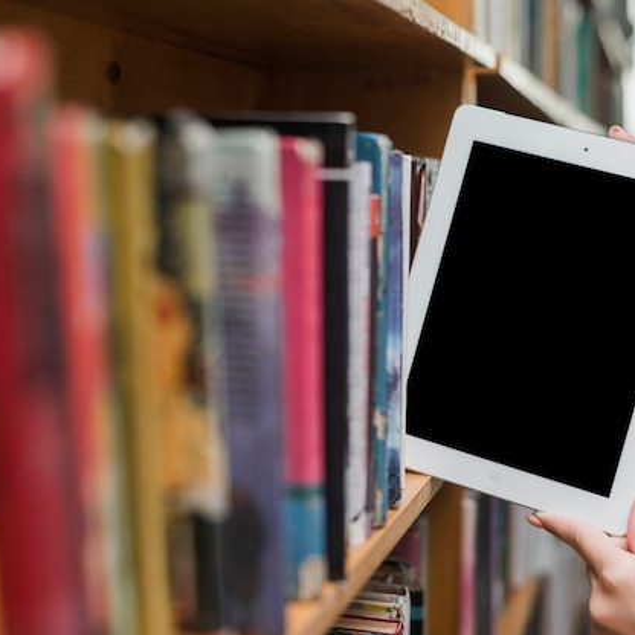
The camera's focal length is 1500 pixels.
I'd like the distance from the camera to the red book seen at (302,361). Give it in inches. Answer in JSON.
=> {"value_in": 26.8}
the camera and the book seen at (188,376) more than 37 inches apart? Answer in JSON.
=> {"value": false}
Now determine: the tablet seen at (551,310) or point (139,472), which is farther from the camera? Answer in JSON.
=> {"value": "tablet seen at (551,310)"}
dist the red book seen at (302,361) to the book seen at (188,376), in inches? Answer in JSON.
=> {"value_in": 3.3}
